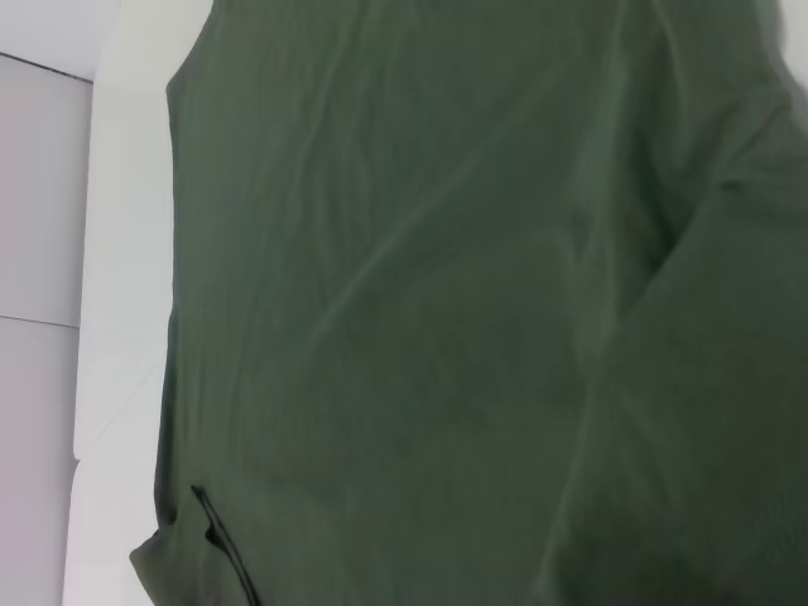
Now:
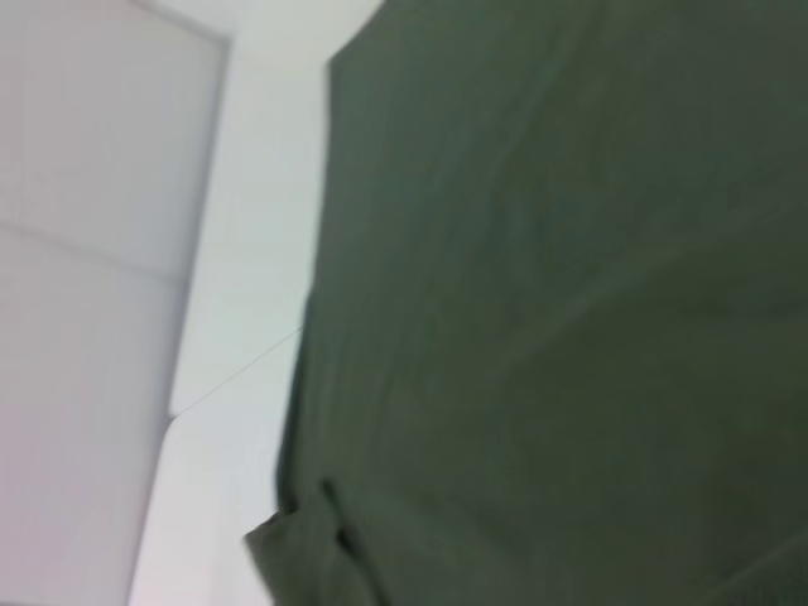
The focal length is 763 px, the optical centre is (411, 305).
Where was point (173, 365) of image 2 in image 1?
[73, 409]
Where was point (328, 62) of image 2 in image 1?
[170, 85]
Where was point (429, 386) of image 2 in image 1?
[267, 375]
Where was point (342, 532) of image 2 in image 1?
[212, 527]
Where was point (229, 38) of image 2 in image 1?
[88, 80]
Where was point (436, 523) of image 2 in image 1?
[280, 498]
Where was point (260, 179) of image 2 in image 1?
[126, 212]
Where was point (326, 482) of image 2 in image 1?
[197, 488]
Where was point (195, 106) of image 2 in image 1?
[62, 152]
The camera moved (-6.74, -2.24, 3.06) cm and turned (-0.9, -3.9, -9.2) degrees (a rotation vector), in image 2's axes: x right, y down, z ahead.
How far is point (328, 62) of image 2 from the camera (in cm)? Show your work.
Match in image 1: (170, 85)
Lens distortion: small
Without the rotation = (170, 85) rotated by (0.9, 3.9, 9.2) degrees = (263, 45)
Parallax in x = 263 − 328 = -65 px
Pixels from centre = 263 − 411 = -148 px
Depth = (focal length × move right − pixels from centre × move ahead) ÷ parallax = (763 × (-6.74) − (-148) × 3.06) ÷ (-65) = (-5142.62 − (-452.88)) ÷ (-65) = -4689.74 ÷ (-65) = 72.1 cm
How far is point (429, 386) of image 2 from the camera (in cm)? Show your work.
Match in image 1: (267, 375)
Lens distortion: small
Without the rotation = (267, 375) rotated by (0.9, 3.9, 9.2) degrees = (312, 343)
Parallax in x = 312 − 429 = -117 px
Pixels from centre = 312 − 411 = -99 px
Depth = (focal length × move right − pixels from centre × move ahead) ÷ parallax = (763 × (-6.74) − (-99) × 3.06) ÷ (-117) = (-5142.62 − (-302.94)) ÷ (-117) = -4839.68 ÷ (-117) = 41.4 cm
